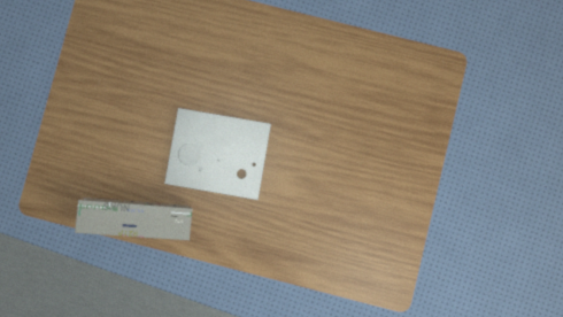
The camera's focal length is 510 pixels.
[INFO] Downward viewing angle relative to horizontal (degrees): 87
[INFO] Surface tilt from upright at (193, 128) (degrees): 90
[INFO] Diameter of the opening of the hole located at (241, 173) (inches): 0.7
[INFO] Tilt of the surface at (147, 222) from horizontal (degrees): 11
